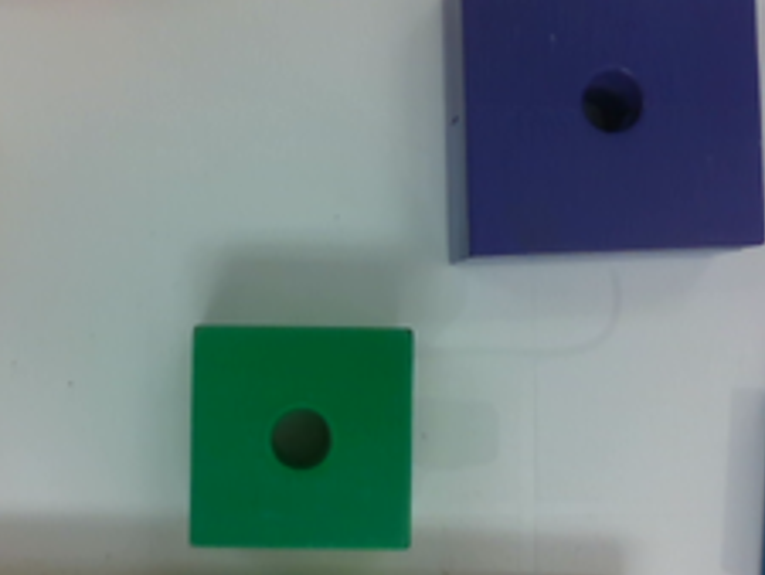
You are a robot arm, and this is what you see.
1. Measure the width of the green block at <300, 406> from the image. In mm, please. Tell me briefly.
The breadth of the green block at <300, 406> is about 56mm.
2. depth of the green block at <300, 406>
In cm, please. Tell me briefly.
From the lens, the green block at <300, 406> is about 27.0cm away.
